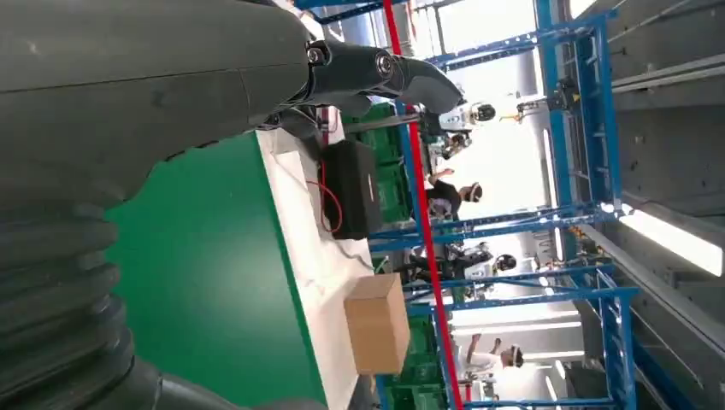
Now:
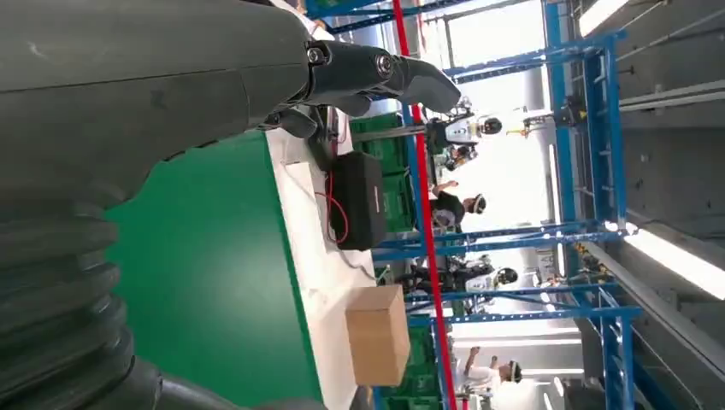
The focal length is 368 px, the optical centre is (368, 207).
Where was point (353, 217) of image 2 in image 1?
[347, 206]
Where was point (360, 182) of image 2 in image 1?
[353, 170]
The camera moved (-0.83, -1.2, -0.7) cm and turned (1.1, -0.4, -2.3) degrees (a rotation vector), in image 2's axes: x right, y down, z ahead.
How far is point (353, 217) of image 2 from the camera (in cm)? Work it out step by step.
In image 1: (347, 206)
Lens distortion: small
Corrected for the turn = (347, 206) rotated by (-1.1, 0.4, 2.3) degrees = (349, 212)
Parallax in y = 212 - 217 = -5 px, too small to triangulate
Depth by eye ≈ 96.3 cm
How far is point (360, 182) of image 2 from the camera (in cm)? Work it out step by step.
In image 1: (353, 170)
Lens distortion: small
Corrected for the turn = (353, 170) rotated by (-1.1, 0.4, 2.3) degrees = (357, 177)
Parallax in y = 177 - 182 = -5 px, too small to triangulate
Depth by eye ≈ 96.0 cm
